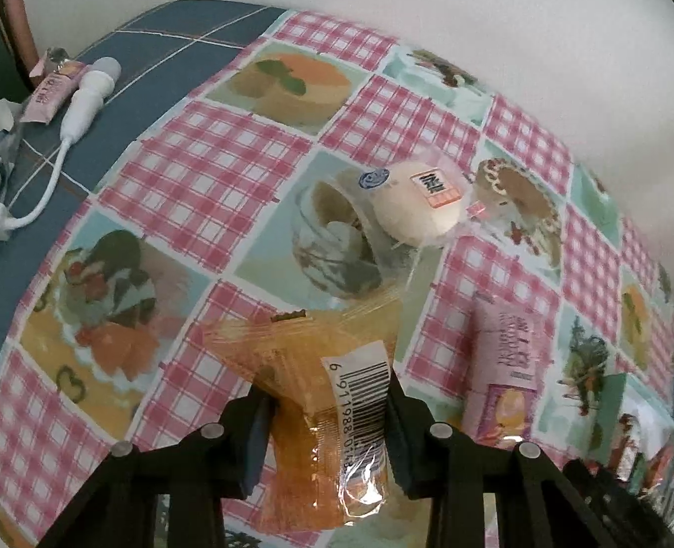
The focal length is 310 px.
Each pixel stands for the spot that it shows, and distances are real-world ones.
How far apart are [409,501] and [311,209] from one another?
0.643 feet

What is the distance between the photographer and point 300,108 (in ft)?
0.762

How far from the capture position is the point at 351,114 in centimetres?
24.0

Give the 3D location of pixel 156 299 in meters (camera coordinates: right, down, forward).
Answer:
(-0.106, 0.013, 0.158)

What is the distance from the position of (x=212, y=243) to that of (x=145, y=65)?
0.859 ft

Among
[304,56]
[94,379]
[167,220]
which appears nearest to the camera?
[94,379]

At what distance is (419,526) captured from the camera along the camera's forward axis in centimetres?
13.8

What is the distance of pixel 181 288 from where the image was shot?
0.164m

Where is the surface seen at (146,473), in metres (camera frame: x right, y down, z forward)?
(-0.049, 0.051, 0.055)

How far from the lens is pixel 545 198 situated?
0.843 ft

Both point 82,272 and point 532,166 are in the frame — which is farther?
point 532,166

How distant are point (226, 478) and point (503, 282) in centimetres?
22.1

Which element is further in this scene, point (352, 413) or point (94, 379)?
point (94, 379)

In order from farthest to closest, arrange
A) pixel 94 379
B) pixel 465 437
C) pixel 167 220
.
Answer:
pixel 167 220 → pixel 94 379 → pixel 465 437

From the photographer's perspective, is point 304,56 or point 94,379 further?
point 304,56

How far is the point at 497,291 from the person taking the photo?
0.679ft

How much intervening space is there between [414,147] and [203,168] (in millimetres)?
169

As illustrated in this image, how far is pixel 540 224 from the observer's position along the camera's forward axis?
244 millimetres

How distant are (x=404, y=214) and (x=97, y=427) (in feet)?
0.727

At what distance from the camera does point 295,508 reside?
3.47 inches

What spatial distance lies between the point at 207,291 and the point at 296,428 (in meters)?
0.107

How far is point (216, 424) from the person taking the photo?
7.5 cm

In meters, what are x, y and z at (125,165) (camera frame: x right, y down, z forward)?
(-0.161, -0.087, 0.184)
